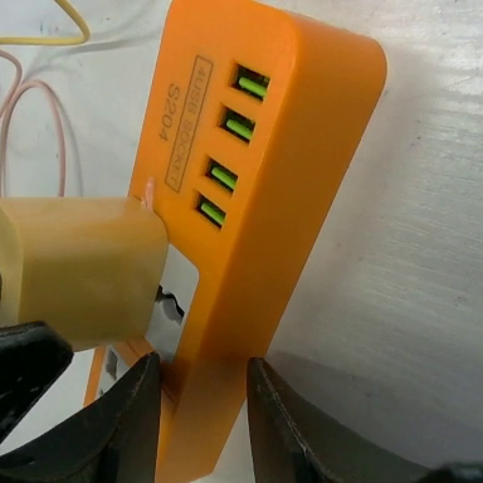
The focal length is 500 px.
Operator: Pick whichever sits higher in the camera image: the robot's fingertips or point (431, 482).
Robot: the robot's fingertips
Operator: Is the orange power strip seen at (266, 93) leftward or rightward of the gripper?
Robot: right
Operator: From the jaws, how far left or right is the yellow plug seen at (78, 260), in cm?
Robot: left: 3.1 centimeters
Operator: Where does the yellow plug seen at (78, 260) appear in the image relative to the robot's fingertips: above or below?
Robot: above
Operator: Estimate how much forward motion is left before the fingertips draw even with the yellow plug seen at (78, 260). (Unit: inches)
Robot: 0.2 inches
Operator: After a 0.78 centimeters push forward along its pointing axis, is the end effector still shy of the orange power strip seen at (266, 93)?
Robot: yes
